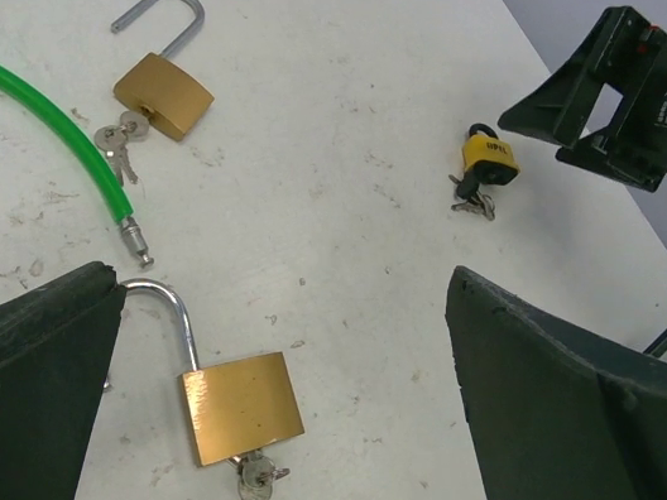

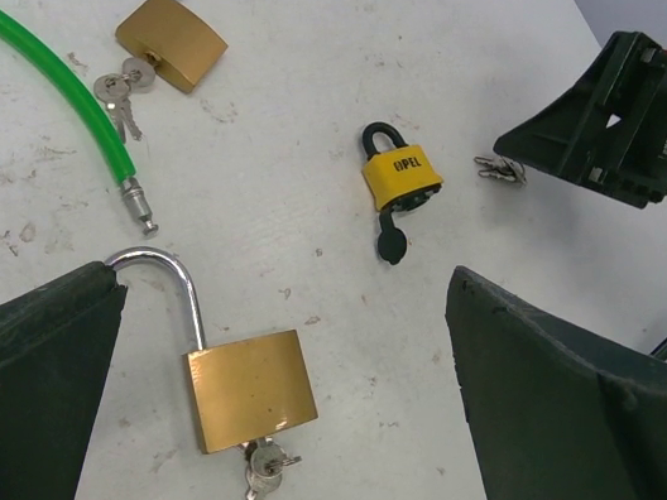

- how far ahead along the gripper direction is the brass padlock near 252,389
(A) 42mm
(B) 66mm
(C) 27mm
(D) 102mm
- C
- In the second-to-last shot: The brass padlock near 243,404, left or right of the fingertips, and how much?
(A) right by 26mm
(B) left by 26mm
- B
